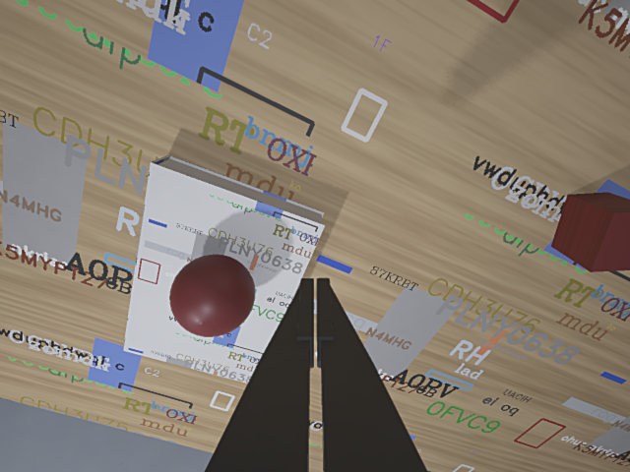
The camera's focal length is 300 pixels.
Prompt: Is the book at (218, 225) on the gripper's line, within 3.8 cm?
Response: no

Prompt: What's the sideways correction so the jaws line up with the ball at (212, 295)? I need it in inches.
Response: left 2.5 in

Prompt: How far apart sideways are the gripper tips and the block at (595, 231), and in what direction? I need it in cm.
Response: right 19.9 cm

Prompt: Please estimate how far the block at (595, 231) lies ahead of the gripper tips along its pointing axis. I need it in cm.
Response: 7.7 cm

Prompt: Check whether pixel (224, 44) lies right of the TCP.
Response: no

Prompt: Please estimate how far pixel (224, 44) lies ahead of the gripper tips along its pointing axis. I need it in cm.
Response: 11.3 cm

